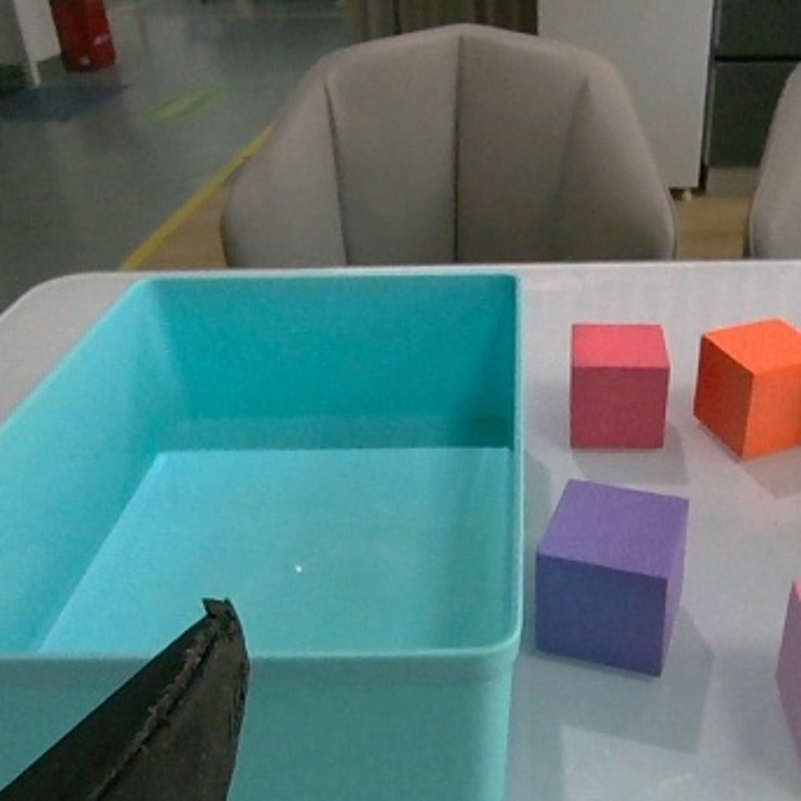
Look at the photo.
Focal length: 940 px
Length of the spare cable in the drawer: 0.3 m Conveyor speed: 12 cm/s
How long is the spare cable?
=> 0.3 m
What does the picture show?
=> An open, empty container and several colored cubes sit on a light table, with a dark gripper tip in the foreground and padded chairs behind.
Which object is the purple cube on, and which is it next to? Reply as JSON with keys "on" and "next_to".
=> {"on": "table", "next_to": "turquoise bin"}
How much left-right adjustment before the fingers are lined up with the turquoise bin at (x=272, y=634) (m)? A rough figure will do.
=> 0.13 to the left
